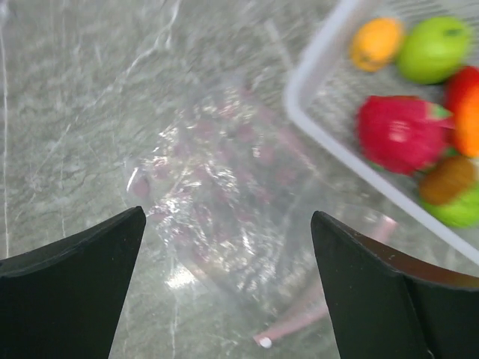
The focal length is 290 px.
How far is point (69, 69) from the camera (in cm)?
39.0
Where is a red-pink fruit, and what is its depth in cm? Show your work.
Position in the image: (401, 129)
Edge pixels: (400, 172), (405, 96)
Apparent size = sqrt((405 - 400)**2 + (172 - 96)**2) = 76 px
Actual size ~ 9.0 cm
Depth = focal length * actual size / apparent size = 290 * 9.0 / 76 = 34.3 cm
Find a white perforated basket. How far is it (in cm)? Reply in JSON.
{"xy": [325, 93], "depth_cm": 41.0}
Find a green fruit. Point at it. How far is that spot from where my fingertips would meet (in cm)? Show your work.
Where the fingertips would meet: at (226, 216), depth ~ 14.9 cm
Green fruit: at (435, 50), depth ~ 34.5 cm
Ahead = object depth - fingertip depth = 34.5 - 14.9 = 19.6 cm
Right of the fingertips ~ 24.0 cm
Down from the fingertips ~ -17.4 cm
Distance = sqrt(ahead**2 + right**2 + down**2) = sqrt(19.6**2 + 24.0**2 + (-17.4)**2) = 35.5 cm
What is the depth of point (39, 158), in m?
0.394
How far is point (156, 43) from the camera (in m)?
0.395
